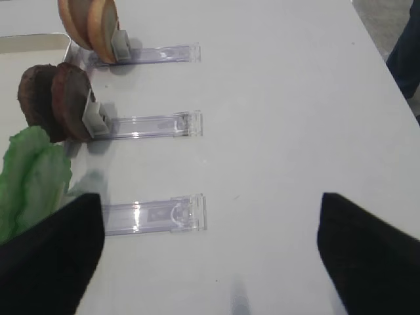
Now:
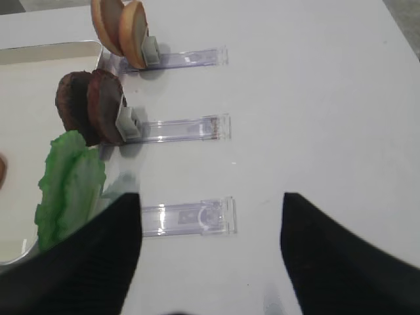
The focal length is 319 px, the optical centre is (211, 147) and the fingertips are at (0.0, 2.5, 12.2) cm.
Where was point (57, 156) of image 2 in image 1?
[16, 152]
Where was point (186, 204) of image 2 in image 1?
[155, 201]
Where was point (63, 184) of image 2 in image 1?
[23, 181]
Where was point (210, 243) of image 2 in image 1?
[180, 240]
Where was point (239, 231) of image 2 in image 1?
[209, 228]
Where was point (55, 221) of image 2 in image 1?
[14, 219]
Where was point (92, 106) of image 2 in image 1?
[56, 101]
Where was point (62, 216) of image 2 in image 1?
[22, 215]
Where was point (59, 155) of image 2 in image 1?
[19, 152]
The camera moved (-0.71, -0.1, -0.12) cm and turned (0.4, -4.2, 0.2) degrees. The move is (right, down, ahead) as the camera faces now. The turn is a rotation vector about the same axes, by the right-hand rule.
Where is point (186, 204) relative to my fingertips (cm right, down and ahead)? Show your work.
In image 1: (155, 201)
Lens distortion: small
Without the rotation = (155, 201) rotated by (-0.4, 4.2, -0.2) degrees = (179, 203)
Shift in x = 179 − 186 = -7 px, too small to triangulate
Estimated depth ≈ 36.0 cm
Right of the camera = (x − centre x) × depth ÷ focal length = (186 − 211) × 36.0 ÷ 319 = -2.8 cm
Down from the camera = (y − centre y) × depth ÷ focal length = (204 − 147) × 36.0 ÷ 319 = 6.4 cm
From the fingertips = (right, down, depth) − fingertips = (-2.8, 6.4, 36.0) − (0.0, 2.5, 12.2) = (-2.8, 3.9, 23.8) cm
Between the fingers? no
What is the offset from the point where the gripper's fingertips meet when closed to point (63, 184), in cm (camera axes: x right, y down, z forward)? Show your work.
In image 1: (23, 181)
Lens distortion: small, but the point shifts too little to triangulate reliably
Estimated depth ≈ 26.7 cm
Right of the camera = (x − centre x) × depth ÷ focal length = (63 − 211) × 26.7 ÷ 319 = -12.4 cm
Down from the camera = (y − centre y) × depth ÷ focal length = (184 − 147) × 26.7 ÷ 319 = 3.1 cm
From the fingertips = (right, down, depth) − fingertips = (-12.4, 3.1, 26.7) − (0.0, 2.5, 12.2) = (-12.4, 0.6, 14.5) cm
Between the fingers? no
